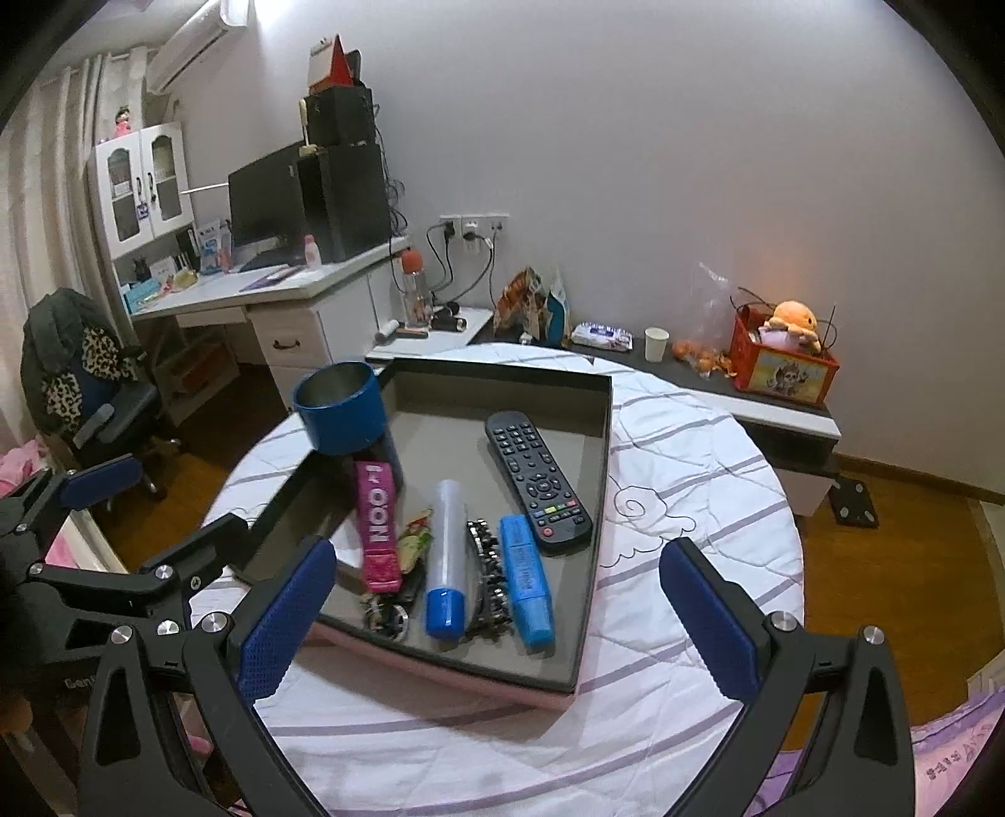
Query: Does moving the tray near [438, 404] to where the black remote is mean moving it farther from the camera or closer to the camera?
Result: closer
Query: Is the black remote thinner than 2 centimetres in width?
Result: no
